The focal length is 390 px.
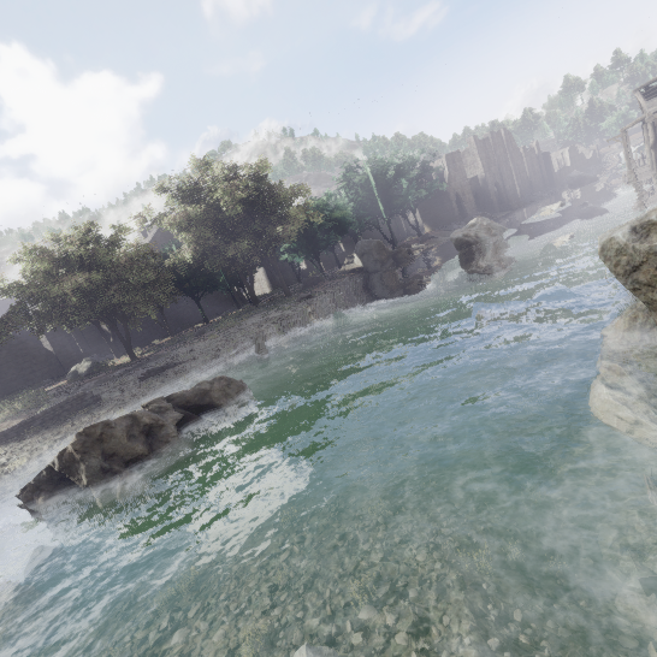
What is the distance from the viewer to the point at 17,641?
6654 millimetres

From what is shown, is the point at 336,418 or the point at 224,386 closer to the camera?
the point at 336,418

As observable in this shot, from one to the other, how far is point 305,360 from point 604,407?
42.8 ft

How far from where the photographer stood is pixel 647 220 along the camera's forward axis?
6.38 meters

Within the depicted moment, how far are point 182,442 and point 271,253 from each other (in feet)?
73.6

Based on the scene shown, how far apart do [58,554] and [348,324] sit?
16.0 meters

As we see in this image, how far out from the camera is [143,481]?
8.91 meters

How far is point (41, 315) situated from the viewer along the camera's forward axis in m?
22.3

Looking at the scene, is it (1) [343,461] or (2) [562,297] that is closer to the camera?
(1) [343,461]

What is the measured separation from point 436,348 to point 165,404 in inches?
366

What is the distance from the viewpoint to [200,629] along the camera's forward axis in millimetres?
5412

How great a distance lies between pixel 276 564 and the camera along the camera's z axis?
19.7 feet

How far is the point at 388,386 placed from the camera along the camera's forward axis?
475 inches

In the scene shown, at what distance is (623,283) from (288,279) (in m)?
49.2

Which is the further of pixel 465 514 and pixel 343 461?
pixel 343 461

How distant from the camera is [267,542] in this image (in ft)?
21.8

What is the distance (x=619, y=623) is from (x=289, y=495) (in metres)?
5.38

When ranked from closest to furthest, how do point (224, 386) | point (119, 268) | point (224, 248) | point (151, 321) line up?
1. point (224, 386)
2. point (119, 268)
3. point (224, 248)
4. point (151, 321)

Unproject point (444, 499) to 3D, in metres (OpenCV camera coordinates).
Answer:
(1.93, 2.85, 6.41)

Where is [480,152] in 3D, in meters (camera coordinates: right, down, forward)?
(24.51, -28.42, 61.25)

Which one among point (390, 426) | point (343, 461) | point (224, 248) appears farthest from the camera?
point (224, 248)

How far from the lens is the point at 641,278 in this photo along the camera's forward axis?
6.47 m

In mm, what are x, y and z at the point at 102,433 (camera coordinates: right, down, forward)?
(-5166, 2406, 8935)
